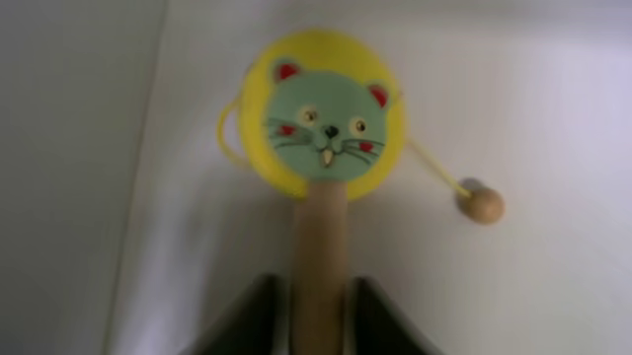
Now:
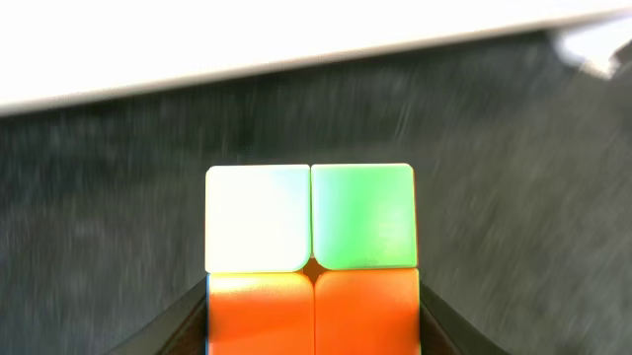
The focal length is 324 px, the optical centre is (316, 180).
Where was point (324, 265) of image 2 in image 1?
moved
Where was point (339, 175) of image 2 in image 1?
moved
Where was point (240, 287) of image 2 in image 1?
moved
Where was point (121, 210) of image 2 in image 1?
out of view
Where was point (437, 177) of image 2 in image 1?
out of view
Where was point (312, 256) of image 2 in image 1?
moved
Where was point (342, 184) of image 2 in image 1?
moved
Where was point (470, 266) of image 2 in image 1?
out of view
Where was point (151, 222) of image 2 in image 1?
out of view
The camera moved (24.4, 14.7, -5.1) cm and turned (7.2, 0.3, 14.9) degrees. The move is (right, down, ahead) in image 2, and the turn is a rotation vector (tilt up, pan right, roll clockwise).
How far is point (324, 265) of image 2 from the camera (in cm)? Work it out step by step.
In image 1: it moved, so can't triangulate
Depth by eye ≈ 8.0 cm
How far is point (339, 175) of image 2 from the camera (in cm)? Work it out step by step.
In image 1: it moved, so can't triangulate
Depth by eye ≈ 8.3 cm
